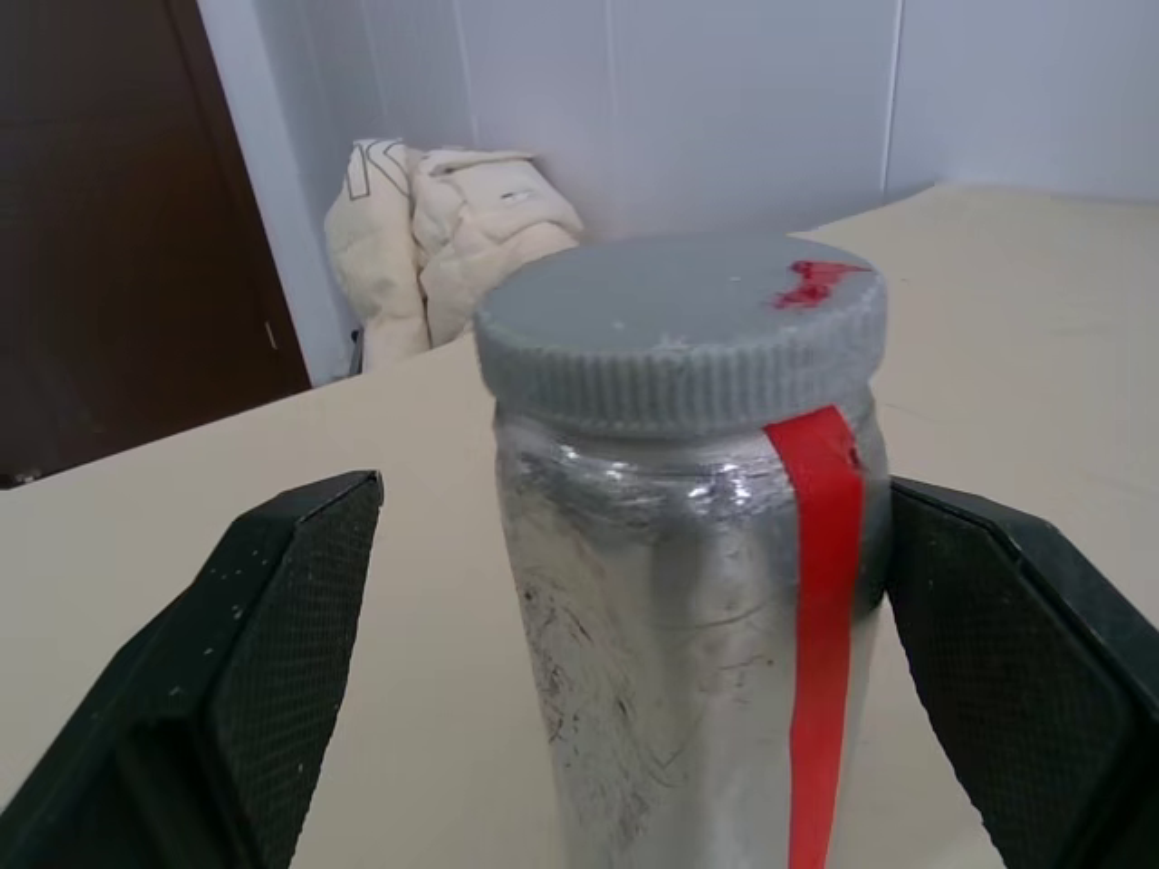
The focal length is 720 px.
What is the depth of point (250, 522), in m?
0.074
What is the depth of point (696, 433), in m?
0.068
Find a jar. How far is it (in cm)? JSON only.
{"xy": [698, 600], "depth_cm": 7.4}
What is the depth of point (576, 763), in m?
0.104
